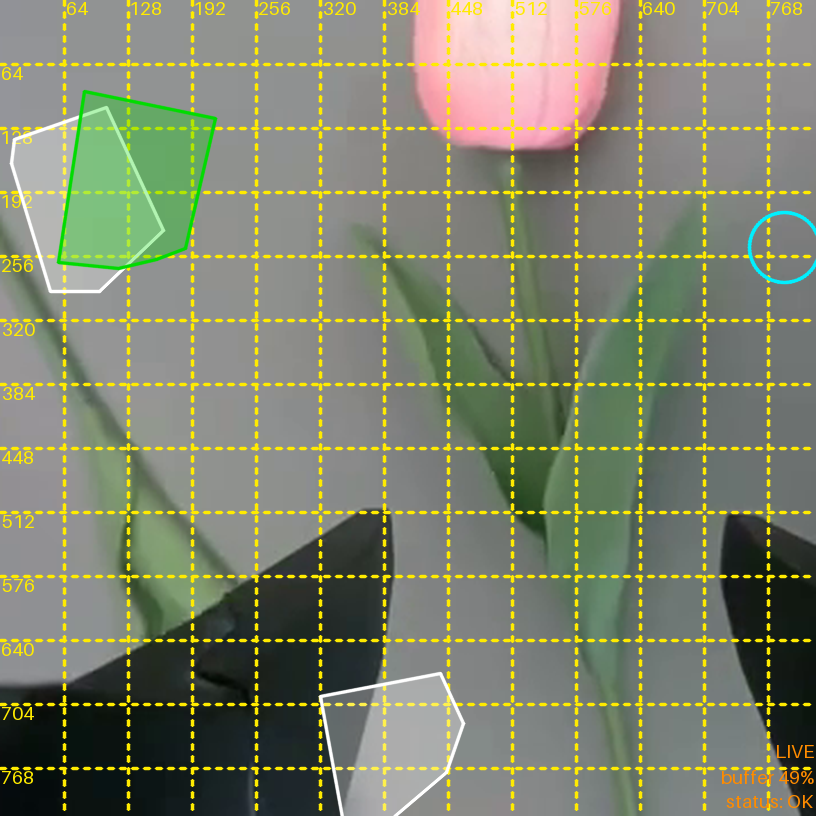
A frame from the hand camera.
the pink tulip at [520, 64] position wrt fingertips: left by 0.007m, then up by 0.067m, then forward by 0.035m
